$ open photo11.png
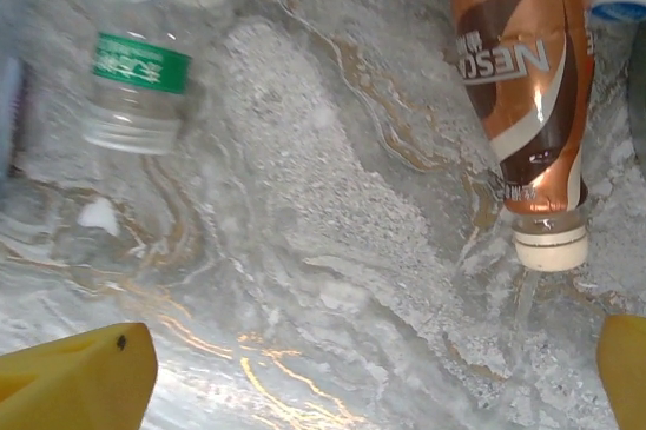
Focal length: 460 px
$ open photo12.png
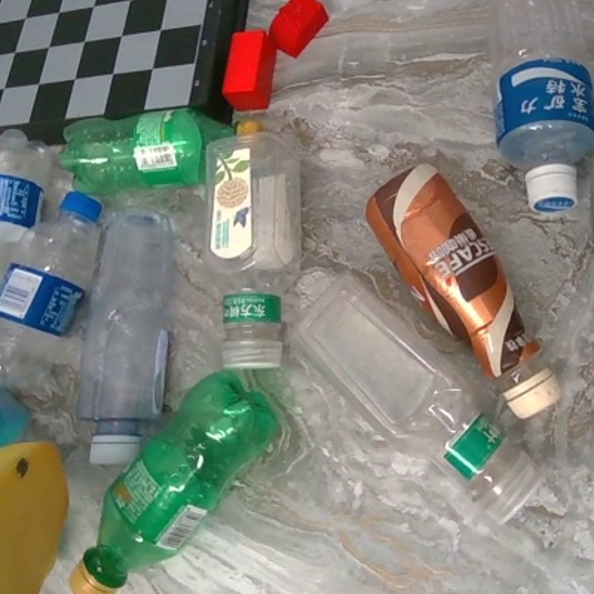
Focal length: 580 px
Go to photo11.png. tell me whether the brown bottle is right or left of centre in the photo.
Right.
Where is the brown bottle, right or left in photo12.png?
Right.
